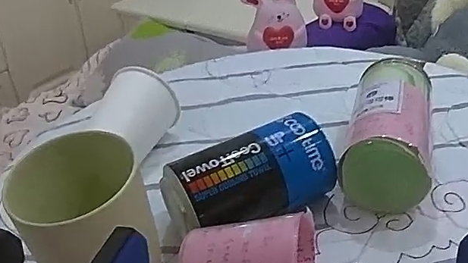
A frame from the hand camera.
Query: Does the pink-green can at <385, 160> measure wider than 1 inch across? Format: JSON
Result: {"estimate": true}
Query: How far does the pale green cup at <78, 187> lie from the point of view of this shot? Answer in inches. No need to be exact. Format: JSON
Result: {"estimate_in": 10}
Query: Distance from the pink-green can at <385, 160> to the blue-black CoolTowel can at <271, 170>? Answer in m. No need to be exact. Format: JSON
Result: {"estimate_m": 0.07}
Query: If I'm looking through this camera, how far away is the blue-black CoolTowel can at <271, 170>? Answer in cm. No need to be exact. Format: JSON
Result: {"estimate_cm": 30}
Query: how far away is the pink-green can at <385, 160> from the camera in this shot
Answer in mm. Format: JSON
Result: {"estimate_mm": 302}
